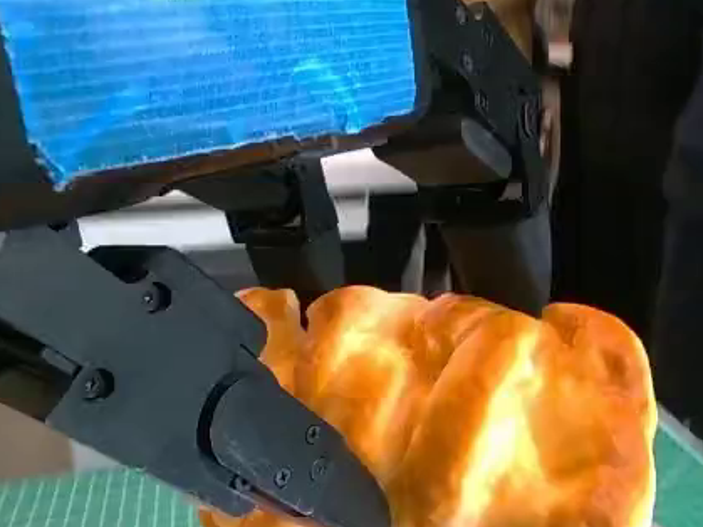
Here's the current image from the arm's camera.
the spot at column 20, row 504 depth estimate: 41.8 cm
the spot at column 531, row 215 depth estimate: 13.4 cm
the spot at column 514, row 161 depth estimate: 12.6 cm
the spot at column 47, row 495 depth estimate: 42.6 cm
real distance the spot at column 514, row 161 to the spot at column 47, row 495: 40.5 cm
